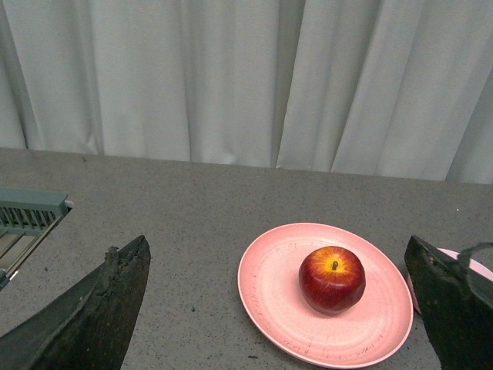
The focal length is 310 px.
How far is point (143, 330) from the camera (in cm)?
37.2
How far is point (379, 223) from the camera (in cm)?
56.9
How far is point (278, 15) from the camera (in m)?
0.545
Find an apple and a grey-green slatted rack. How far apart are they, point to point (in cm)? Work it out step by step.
Apple: at (331, 278), depth ≈ 35.9 cm
Grey-green slatted rack: at (27, 220), depth ≈ 59.7 cm
Offset across the image ≈ 53.1 cm
Depth offset = 59.7 - 35.9 = 23.8 cm
Straight-line distance = sqrt(offset across the image^2 + depth offset^2) = sqrt(53.1^2 + 23.8^2) = 58.2 cm
